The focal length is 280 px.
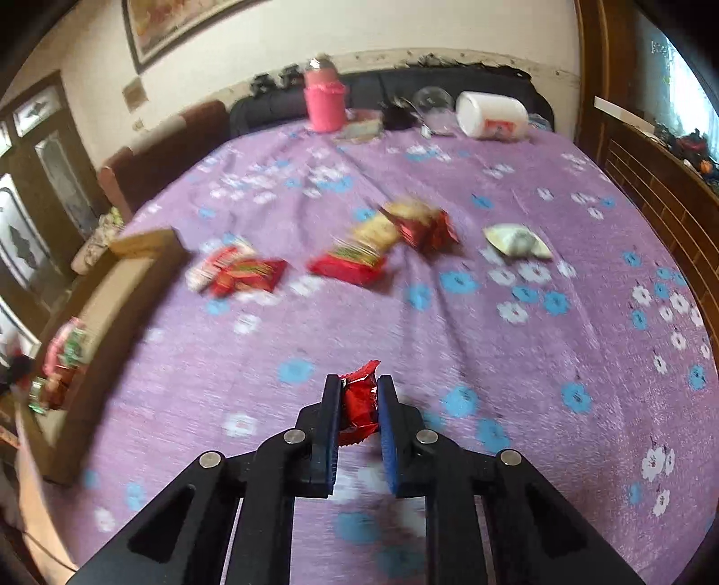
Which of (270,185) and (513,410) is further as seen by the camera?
(270,185)

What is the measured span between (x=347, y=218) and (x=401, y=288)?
0.356 ft

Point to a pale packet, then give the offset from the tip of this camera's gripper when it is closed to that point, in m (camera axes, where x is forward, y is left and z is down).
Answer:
(516, 240), offset (0.057, -0.126, -0.092)

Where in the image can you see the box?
[112, 279]

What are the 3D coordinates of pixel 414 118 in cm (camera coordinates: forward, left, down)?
(43.8, -11.5, -37.7)

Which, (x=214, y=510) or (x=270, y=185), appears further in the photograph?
(x=270, y=185)

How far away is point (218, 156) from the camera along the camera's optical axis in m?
0.534

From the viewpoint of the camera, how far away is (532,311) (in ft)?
0.543

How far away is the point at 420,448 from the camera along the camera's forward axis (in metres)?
0.075

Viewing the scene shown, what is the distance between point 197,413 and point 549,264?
291 millimetres

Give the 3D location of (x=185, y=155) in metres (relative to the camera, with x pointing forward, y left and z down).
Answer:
(1.209, 0.996, -0.908)

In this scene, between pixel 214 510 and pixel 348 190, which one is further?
pixel 348 190

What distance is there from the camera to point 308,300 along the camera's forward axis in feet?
0.666

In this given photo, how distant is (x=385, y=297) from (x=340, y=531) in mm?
150

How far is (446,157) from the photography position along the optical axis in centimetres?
33.4

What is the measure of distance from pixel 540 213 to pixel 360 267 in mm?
207

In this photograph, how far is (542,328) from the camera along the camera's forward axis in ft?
0.510

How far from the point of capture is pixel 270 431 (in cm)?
14.4

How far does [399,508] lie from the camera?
0.354ft
